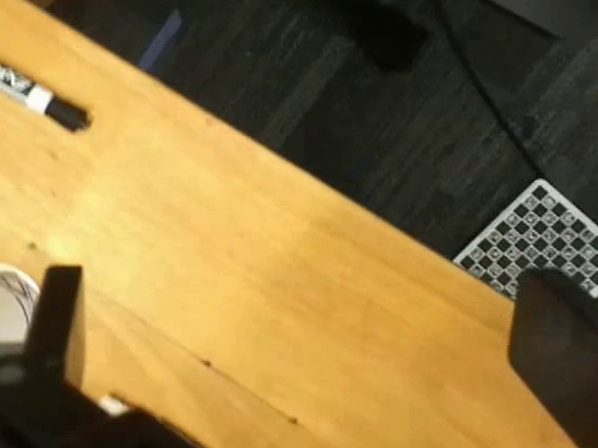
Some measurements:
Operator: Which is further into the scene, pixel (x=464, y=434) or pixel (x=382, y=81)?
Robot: pixel (x=382, y=81)
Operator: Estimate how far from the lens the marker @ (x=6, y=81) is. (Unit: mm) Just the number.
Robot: 503
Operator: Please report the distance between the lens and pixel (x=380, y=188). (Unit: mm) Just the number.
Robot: 1542
